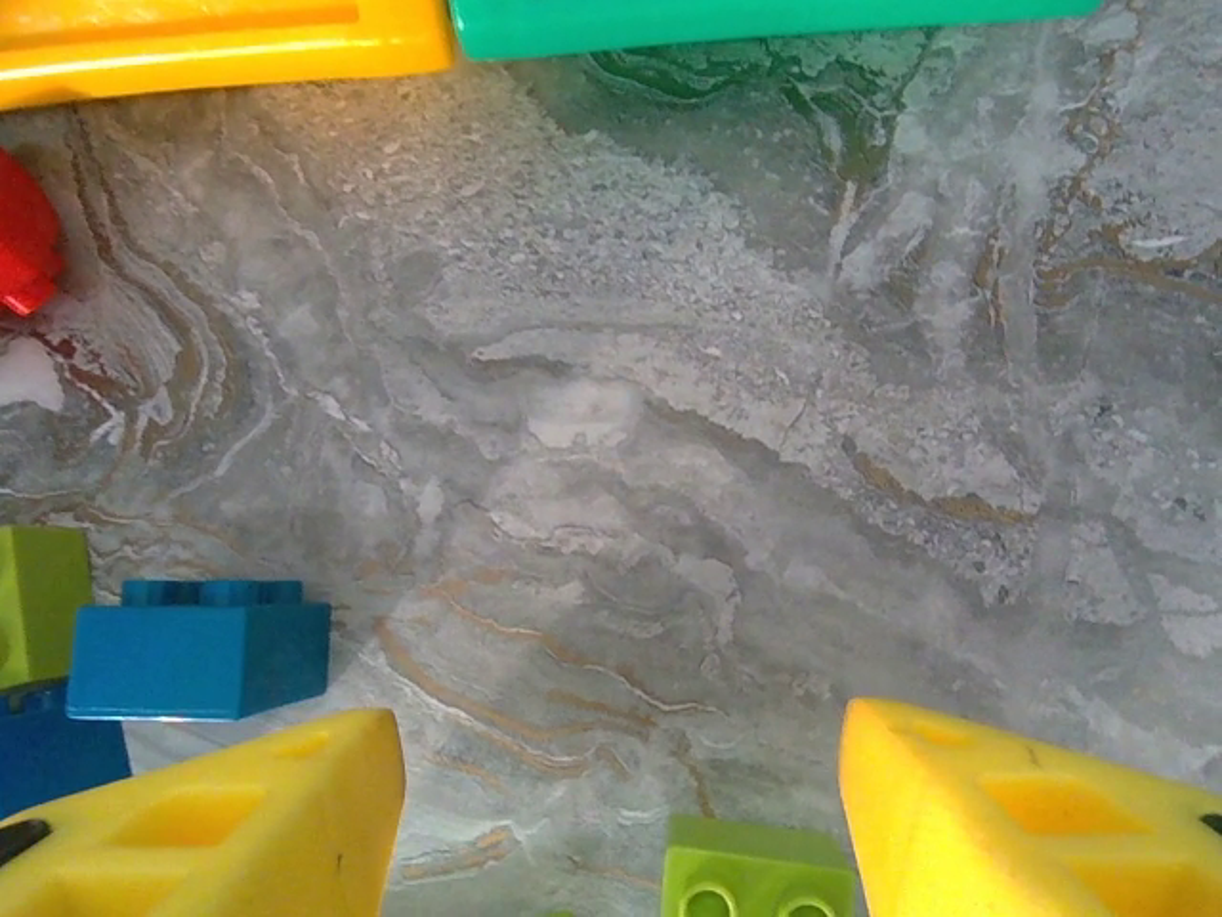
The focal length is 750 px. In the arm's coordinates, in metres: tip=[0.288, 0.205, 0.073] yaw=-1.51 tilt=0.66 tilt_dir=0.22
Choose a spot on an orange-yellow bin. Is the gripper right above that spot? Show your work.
Orange-yellow bin: at (209, 39)
Spot straight below the gripper: (657, 694)
Error right in the image ≈ -0.080 m
Error up in the image ≈ 0.127 m
Image right, in the arm's axes = (cos(yaw), sin(yaw)) = (cos(-1.51), sin(-1.51)) = (0.061, -0.998)
Image up, in the arm's axes = (-sin(yaw), cos(yaw)) = (0.998, 0.061)
Move = error right × image right + error up × image up = -0.080 × (0.061, -0.998) + 0.127 × (0.998, 0.061) = (0.122, 0.088) m
Goal = tip + move = (0.288, 0.205) + (0.122, 0.088) = (0.410, 0.293) m
Length of the move = √(0.122² + 0.088²) = 0.150 m
Lined up (within 0.02 m)? 0.150 ≥ 0.02, so no
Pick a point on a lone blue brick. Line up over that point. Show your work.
Lone blue brick: at (201, 658)
Spot straight below the gripper: (657, 694)
Error right in the image ≈ -0.075 m
Error up in the image ≈ 0.011 m
Image right, in the arm's axes = (cos(yaw), sin(yaw)) = (cos(-1.51), sin(-1.51)) = (0.061, -0.998)
Image up, in the arm's axes = (-sin(yaw), cos(yaw)) = (0.998, 0.061)
Move = error right × image right + error up × image up = -0.075 × (0.061, -0.998) + 0.011 × (0.998, 0.061) = (0.006, 0.076) m
Goal = tip + move = (0.288, 0.205) + (0.006, 0.076) = (0.294, 0.281) m
Length of the move = √(0.006² + 0.076²) = 0.076 m
Lined up before moving (within 0.02 m)? 0.076 ≥ 0.02, so no
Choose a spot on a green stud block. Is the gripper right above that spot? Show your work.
Green stud block: at (755, 877)
Spot straight below the gripper: (657, 694)
Error right in the image ≈ 0.016 m
Error up in the image ≈ -0.027 m
Image right, in the arm's axes = (cos(yaw), sin(yaw)) = (cos(-1.51), sin(-1.51)) = (0.061, -0.998)
Image up, in the arm's axes = (-sin(yaw), cos(yaw)) = (0.998, 0.061)
Move = error right × image right + error up × image up = 0.016 × (0.061, -0.998) + (-0.027) × (0.998, 0.061) = (-0.026, -0.018) m
Goal = tip + move = (0.288, 0.205) + (-0.026, -0.018) = (0.262, 0.187) m
Length of the move = √((-0.026)² + (-0.018)²) = 0.032 m
Lined up (within 0.02 m)? 0.032 ≥ 0.02, so no
